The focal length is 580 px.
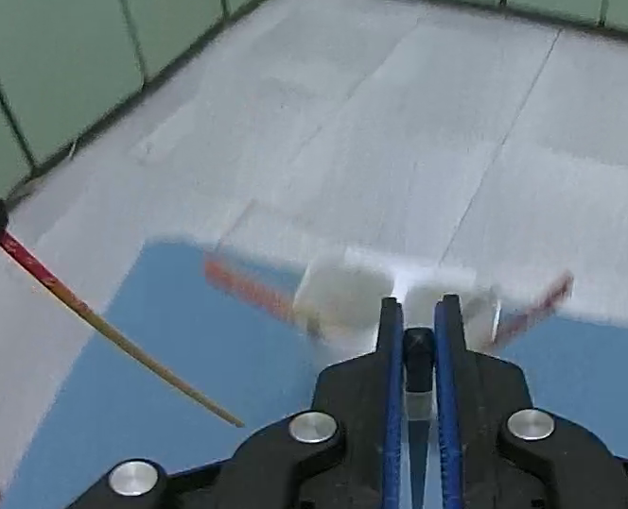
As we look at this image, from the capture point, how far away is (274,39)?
196.7 centimetres

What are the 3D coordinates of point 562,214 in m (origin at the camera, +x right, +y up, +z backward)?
(0.575, 0.083, -1.264)

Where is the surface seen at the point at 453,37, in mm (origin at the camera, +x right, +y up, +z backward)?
(463, 735, -1830)

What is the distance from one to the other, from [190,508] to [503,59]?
1861 mm

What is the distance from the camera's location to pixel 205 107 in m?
1.744

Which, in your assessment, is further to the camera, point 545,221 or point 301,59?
point 301,59

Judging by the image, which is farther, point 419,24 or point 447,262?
point 419,24

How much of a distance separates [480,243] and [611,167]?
435 mm

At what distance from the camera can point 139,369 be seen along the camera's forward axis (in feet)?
1.867

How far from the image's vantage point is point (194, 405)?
21.08 inches

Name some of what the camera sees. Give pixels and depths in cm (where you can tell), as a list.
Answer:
- white holder (342, 292): 46.1 cm
- blue mat (607, 391): 47.3 cm
- black-handled utensil (418, 358): 12.0 cm
- chopstick (59, 287)

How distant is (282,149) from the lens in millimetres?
1560

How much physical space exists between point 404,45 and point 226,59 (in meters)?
0.616

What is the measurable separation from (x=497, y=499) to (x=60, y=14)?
1.686 metres

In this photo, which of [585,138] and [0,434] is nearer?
[0,434]

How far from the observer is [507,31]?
1818 millimetres

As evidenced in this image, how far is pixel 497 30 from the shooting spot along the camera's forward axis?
1.826m

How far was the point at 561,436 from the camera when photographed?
77mm
